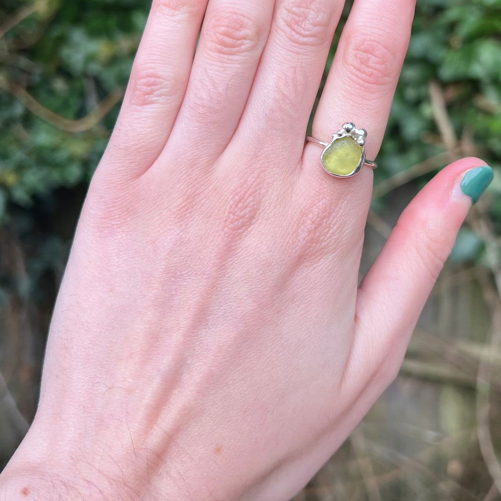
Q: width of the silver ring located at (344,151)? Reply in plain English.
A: I'd estimate 1.5 centimetres.
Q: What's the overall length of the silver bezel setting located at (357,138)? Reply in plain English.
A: Probably 1.5 centimetres.
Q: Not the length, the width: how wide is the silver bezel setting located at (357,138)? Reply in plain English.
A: Maybe 1.0 centimetres.
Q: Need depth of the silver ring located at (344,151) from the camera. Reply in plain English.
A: It's 17.5 centimetres away.
